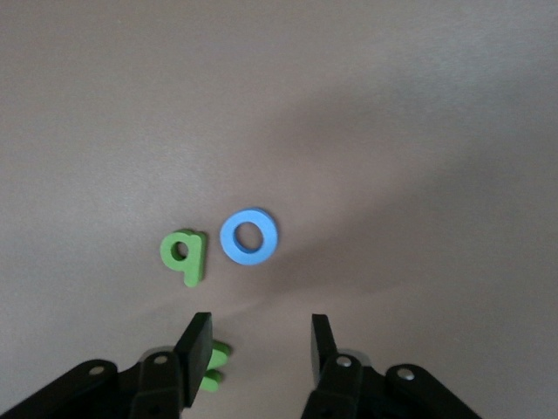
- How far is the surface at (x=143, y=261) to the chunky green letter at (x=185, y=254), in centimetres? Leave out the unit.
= 2.6
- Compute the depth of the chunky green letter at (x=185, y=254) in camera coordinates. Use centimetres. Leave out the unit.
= 20.6
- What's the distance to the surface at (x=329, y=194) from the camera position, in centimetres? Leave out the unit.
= 19.9
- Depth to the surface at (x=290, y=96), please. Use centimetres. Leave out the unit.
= 19.0
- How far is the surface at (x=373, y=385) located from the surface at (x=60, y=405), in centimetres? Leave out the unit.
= 9.2
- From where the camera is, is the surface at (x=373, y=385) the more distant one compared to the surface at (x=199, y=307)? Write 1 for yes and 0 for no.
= 0
